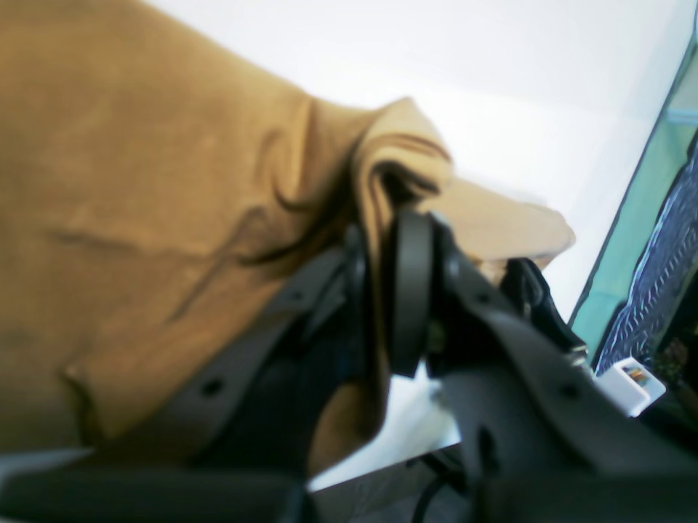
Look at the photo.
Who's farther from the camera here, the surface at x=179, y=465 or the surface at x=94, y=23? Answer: surface at x=94, y=23
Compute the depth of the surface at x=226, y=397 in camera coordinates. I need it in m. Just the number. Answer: 0.064
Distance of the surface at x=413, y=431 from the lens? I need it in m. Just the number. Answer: 0.331
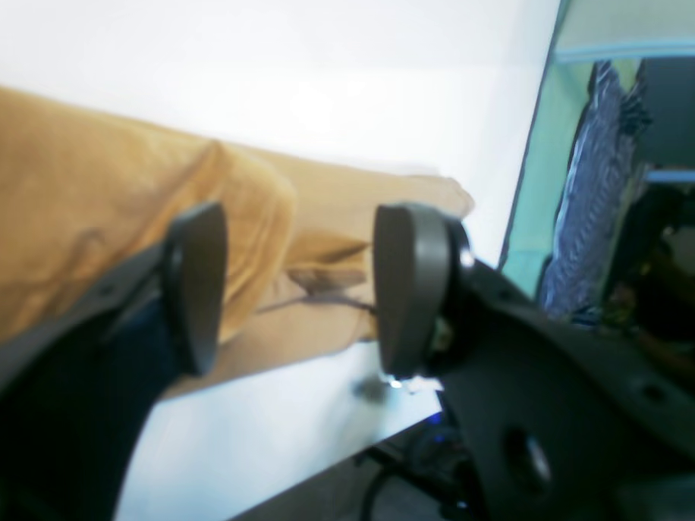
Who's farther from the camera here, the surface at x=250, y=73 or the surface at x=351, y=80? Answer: surface at x=351, y=80
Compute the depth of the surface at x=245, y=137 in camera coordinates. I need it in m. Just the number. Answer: 0.221
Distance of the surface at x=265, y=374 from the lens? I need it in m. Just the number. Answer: 0.260
